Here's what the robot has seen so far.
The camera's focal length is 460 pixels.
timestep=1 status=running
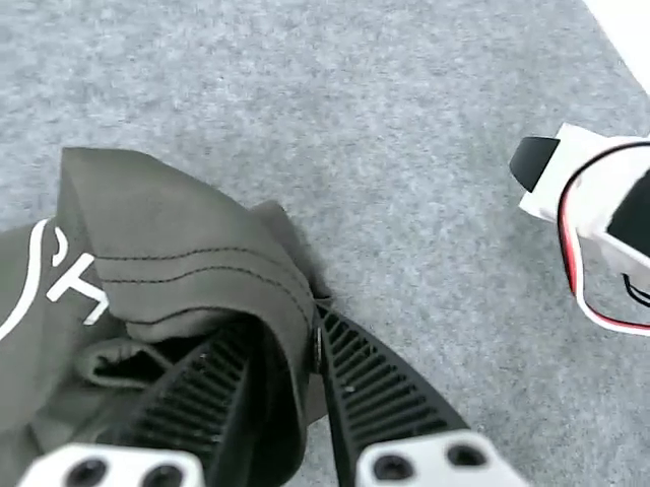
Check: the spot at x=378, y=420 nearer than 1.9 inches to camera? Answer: no
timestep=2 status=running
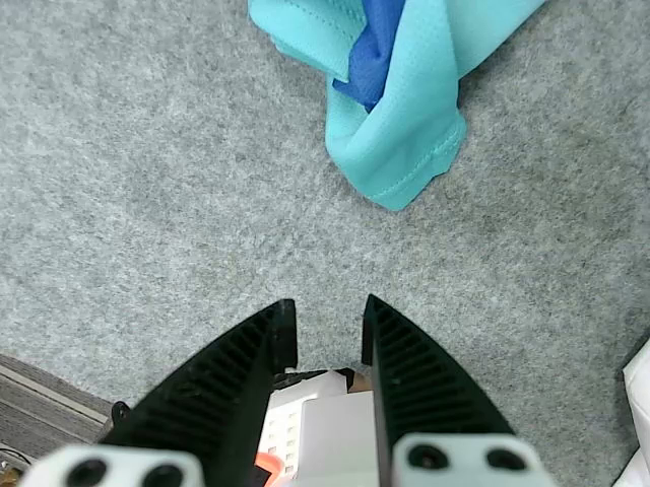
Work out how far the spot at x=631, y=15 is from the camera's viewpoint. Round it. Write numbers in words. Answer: seven inches
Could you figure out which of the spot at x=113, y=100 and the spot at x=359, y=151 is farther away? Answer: the spot at x=113, y=100
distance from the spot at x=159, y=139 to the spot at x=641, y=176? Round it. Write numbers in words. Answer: eight inches
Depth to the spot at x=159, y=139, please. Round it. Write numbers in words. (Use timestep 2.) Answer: eight inches
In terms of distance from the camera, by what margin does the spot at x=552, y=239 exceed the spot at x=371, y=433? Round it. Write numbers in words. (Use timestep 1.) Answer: nine inches
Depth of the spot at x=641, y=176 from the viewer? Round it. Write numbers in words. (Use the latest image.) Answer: eight inches
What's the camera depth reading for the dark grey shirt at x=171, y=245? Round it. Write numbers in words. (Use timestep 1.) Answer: five inches
